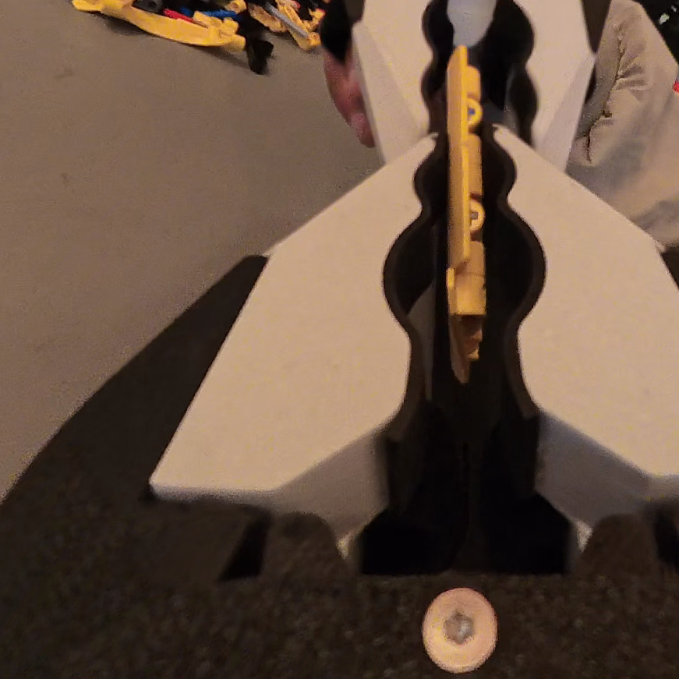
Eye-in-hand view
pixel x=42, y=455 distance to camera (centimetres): 7.9
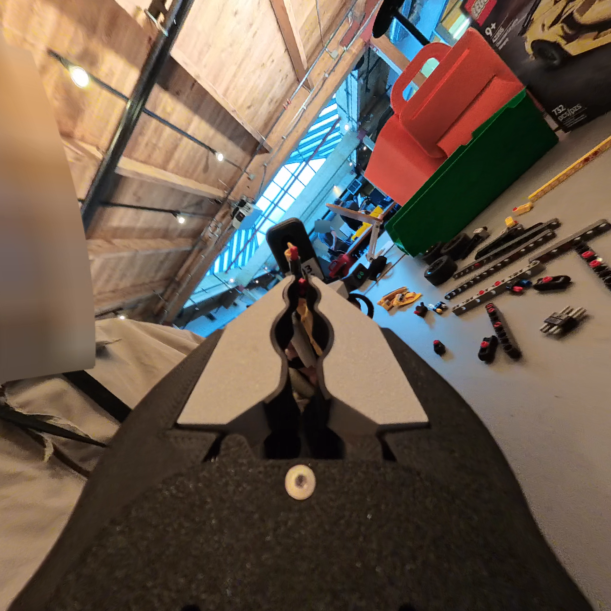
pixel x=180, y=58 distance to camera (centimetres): 242.8
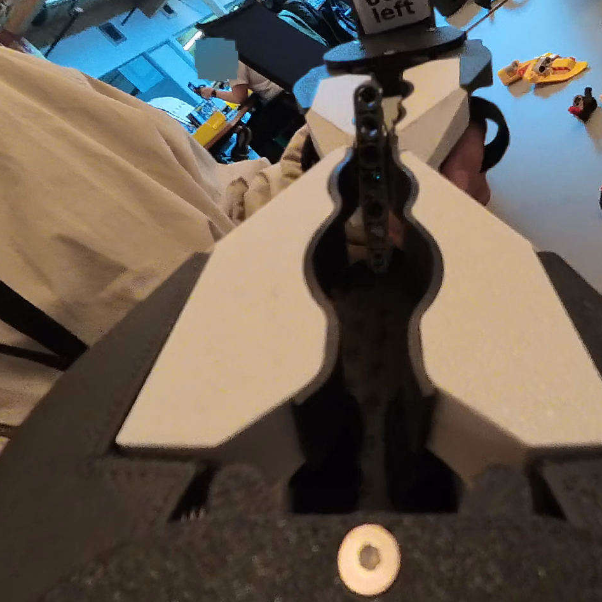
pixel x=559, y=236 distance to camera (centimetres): 25.0
